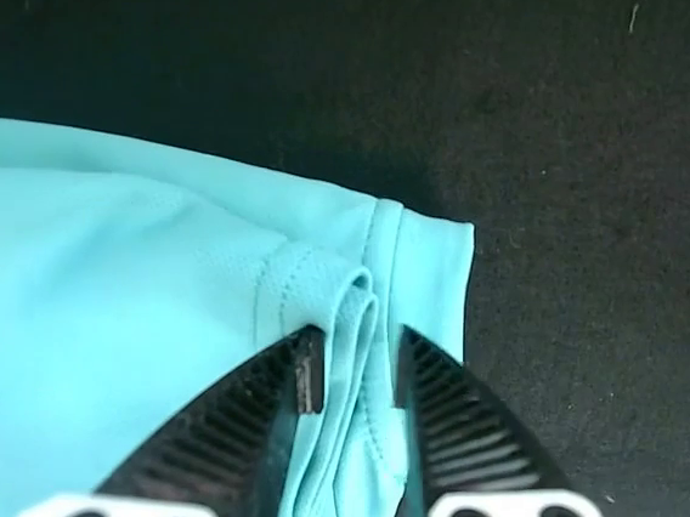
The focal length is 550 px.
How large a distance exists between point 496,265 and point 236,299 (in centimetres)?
8.1

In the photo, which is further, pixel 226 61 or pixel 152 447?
pixel 226 61

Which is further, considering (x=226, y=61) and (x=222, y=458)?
(x=226, y=61)

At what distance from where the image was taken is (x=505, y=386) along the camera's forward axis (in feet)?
0.590

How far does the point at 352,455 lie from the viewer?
5.98 inches

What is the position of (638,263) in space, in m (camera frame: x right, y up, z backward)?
(0.091, -0.002, -0.174)

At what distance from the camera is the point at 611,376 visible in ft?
0.594

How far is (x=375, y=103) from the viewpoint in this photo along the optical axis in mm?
160

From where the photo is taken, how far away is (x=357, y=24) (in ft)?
0.510

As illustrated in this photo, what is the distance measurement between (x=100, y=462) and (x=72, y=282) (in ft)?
0.162

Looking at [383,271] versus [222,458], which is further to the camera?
[383,271]

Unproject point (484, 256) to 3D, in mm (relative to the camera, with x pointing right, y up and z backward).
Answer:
(43, 1, -171)

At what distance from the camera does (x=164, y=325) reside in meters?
0.142

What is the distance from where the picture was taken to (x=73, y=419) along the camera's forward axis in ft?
0.477

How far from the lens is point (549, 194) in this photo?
0.168 meters

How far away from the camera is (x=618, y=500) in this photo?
0.626 feet

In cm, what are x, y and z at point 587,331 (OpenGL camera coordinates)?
(7.7, -2.3, -17.7)

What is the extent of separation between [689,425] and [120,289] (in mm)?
185

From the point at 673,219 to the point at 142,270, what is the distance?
156 mm

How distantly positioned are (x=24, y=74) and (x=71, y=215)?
0.049 meters

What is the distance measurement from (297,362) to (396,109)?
0.268 ft
